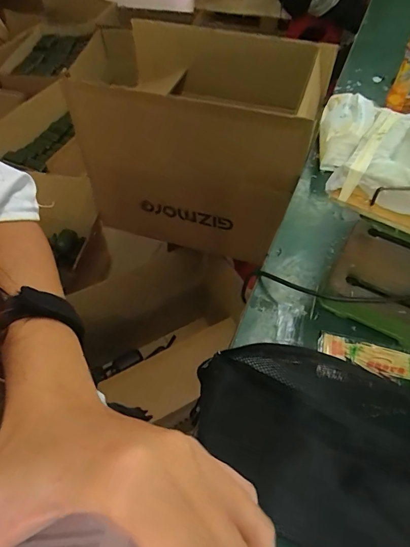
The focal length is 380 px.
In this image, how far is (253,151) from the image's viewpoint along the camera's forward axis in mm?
731

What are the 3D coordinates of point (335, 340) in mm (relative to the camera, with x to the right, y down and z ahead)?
(183, 94, 535)

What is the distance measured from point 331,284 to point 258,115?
335 mm

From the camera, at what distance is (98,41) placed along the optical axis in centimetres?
190.0

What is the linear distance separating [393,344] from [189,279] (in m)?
0.764

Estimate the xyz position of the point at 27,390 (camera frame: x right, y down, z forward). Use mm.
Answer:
(-85, 56, 181)

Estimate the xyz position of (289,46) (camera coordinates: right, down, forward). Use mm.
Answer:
(174, -467, 785)

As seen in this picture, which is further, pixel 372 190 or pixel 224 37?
pixel 224 37

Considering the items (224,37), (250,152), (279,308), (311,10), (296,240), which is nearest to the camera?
(279,308)

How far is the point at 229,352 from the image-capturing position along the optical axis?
467 millimetres

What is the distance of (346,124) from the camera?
0.728 metres

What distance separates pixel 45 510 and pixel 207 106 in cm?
69.3

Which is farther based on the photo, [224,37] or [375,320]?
[224,37]

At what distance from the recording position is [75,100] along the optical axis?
79.9cm

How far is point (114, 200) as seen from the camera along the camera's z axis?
0.959 meters

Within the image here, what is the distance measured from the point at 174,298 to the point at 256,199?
52.7cm

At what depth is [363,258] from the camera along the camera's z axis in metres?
0.560

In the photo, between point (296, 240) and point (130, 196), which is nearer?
point (296, 240)

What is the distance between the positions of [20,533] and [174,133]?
0.740 meters

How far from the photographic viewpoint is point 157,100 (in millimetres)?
729

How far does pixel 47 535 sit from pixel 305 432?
0.345 meters

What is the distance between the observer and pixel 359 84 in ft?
3.087

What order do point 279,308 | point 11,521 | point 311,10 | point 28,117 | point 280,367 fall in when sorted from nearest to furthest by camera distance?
1. point 11,521
2. point 280,367
3. point 279,308
4. point 28,117
5. point 311,10
